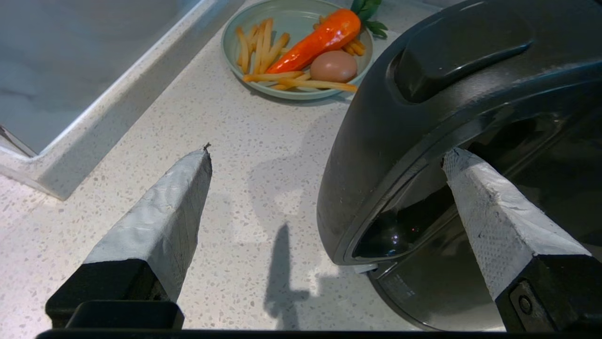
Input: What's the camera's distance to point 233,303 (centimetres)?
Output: About 25.7 centimetres.
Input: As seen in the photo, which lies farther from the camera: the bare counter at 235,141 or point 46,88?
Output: The bare counter at 235,141.
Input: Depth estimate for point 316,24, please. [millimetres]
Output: About 450 millimetres.
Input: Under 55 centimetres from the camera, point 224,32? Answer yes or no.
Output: Yes.
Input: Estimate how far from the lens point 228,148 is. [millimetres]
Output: About 346 millimetres.
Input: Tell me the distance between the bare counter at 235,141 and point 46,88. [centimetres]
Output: About 17.5 centimetres.
